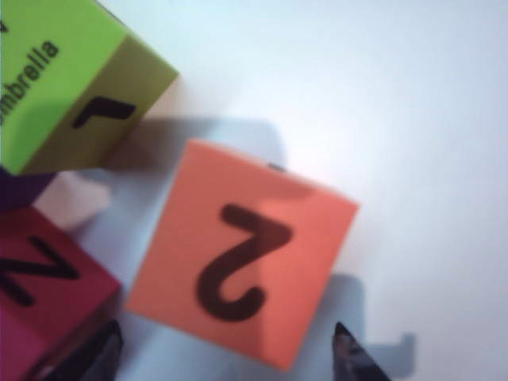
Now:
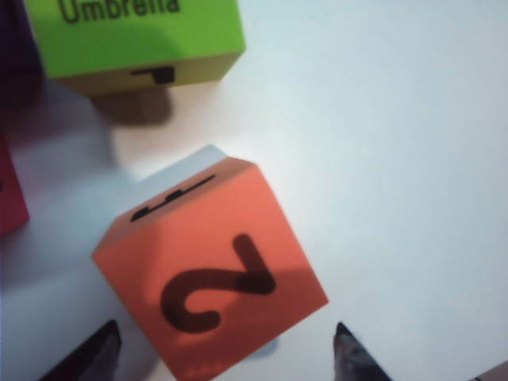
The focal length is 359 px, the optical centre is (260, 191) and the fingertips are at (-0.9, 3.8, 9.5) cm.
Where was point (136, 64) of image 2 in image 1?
[60, 117]
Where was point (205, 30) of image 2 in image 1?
[86, 47]
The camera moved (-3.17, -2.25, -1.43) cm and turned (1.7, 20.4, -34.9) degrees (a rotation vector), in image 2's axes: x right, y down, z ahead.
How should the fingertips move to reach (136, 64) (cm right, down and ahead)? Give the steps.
In image 1: (60, 117)
Lens distortion: small
Without the rotation = (60, 117) rotated by (-1.7, -20.4, 34.9) degrees = (-34, -64)
Shift in x = -34 - 136 = -170 px
Pixels from centre = -34 - 260 = -294 px
Depth = (focal length * move right - pixels from centre * move ahead) / shift = (359 * (-3.17) - (-294) * (-1.43)) / (-170) = (-1138.03 - 420.42) / (-170) = -1558.45 / (-170) = 9.2 cm
Right of the camera = (x - centre x) * depth / focal length = (136 - 260) * 9.2 / 359 = -3.2 cm
Down from the camera = (y - centre y) * depth / focal length = (64 - 191) * 9.2 / 359 = -3.3 cm
From the fingertips = (right, down, depth) - fingertips = (-3.2, -3.3, 9.2) - (-0.9, 3.8, 9.5) = (-2.3, -7.1, -0.3) cm
Between the fingers? no
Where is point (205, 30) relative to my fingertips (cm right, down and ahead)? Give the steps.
In image 1: (86, 47)
Lens distortion: small
Without the rotation = (86, 47) rotated by (-1.7, -20.4, 34.9) degrees = (53, -101)
Shift in x = 53 - 205 = -152 px
Pixels from centre = 53 - 260 = -207 px
Depth = (focal length * move right - pixels from centre * move ahead) / shift = (359 * (-3.17) - (-207) * (-1.43)) / (-152) = (-1138.03 - 296.01) / (-152) = -1434.04 / (-152) = 9.4 cm
Right of the camera = (x - centre x) * depth / focal length = (205 - 260) * 9.4 / 359 = -1.4 cm
Down from the camera = (y - centre y) * depth / focal length = (30 - 191) * 9.4 / 359 = -4.2 cm
From the fingertips = (right, down, depth) - fingertips = (-1.4, -4.2, 9.4) - (-0.9, 3.8, 9.5) = (-0.5, -8.0, -0.1) cm
Between the fingers? no
